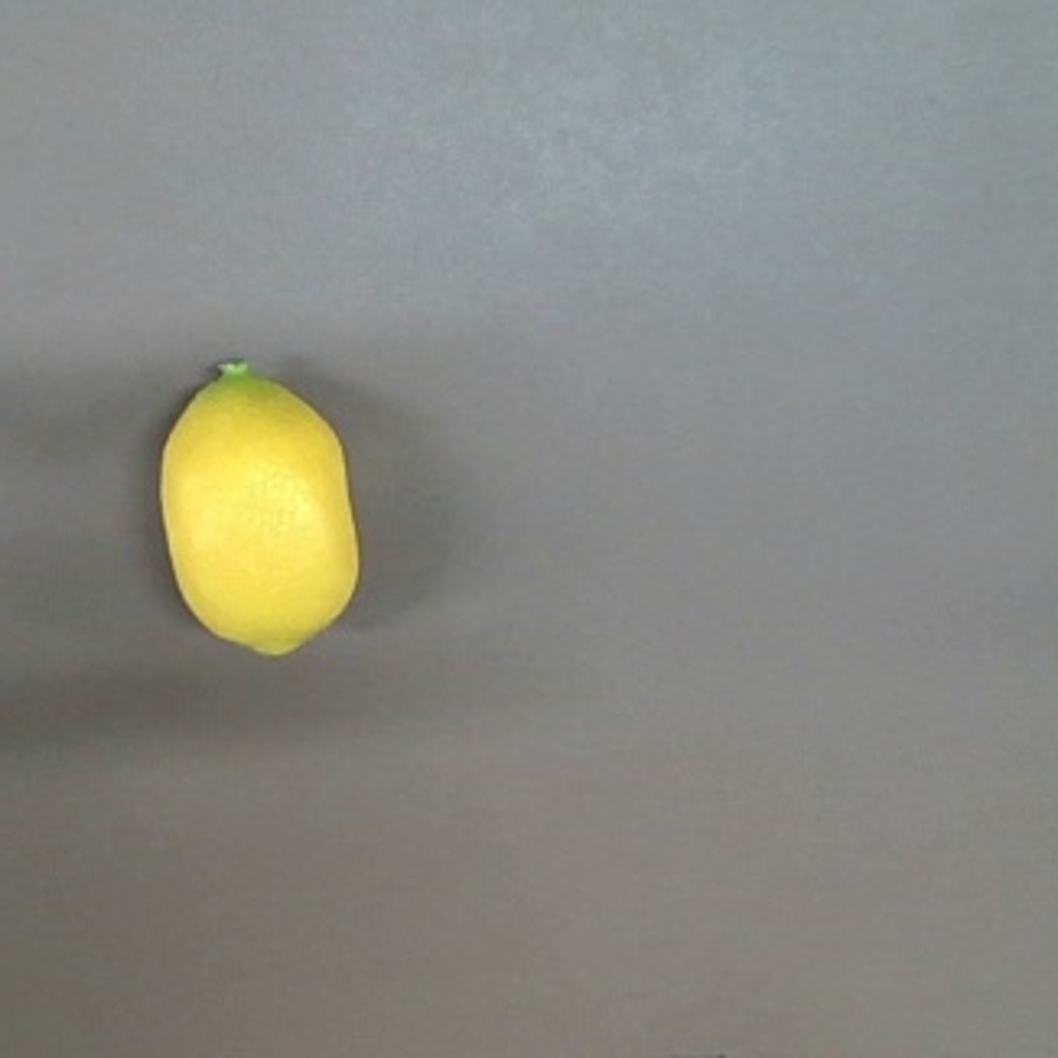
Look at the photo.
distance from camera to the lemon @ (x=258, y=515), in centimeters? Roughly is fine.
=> Depth: 38 centimeters.
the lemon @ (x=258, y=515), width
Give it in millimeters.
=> 58 millimeters wide.
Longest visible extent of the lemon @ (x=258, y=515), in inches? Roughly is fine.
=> 4 inches end to end.
